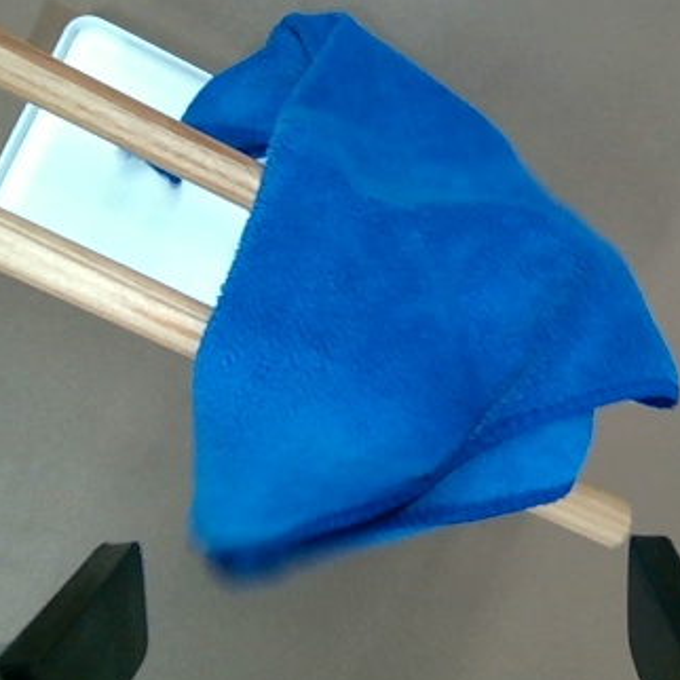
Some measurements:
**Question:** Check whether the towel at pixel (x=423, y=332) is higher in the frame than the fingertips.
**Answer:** Yes

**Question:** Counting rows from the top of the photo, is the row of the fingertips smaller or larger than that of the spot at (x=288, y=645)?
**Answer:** Smaller

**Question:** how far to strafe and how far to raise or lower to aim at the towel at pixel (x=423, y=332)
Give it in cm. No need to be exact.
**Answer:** Right: 1 cm; up: 4 cm

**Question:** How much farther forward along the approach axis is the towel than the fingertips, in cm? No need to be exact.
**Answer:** 5 cm

